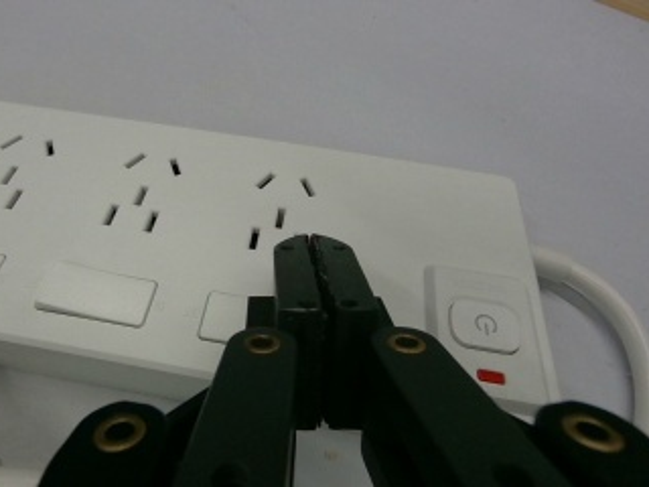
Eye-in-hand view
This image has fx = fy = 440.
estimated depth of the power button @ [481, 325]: 11.4 cm
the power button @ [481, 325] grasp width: 1.8 cm
